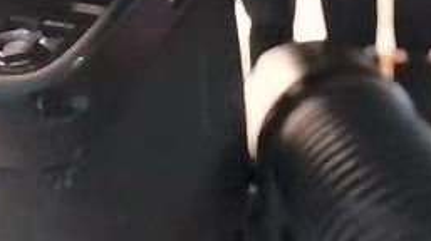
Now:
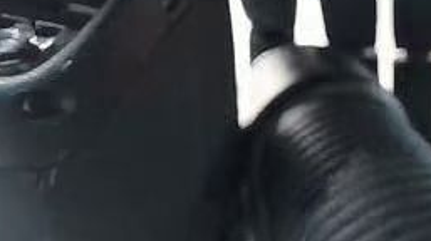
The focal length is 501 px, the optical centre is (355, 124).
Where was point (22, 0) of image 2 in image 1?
on the gripper
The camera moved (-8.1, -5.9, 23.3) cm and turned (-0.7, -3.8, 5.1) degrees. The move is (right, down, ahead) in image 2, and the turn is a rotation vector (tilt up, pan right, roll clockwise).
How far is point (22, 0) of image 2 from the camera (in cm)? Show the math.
Match in image 1: it moves with the camera, so can't triangulate
Estimated depth: about 6.1 cm
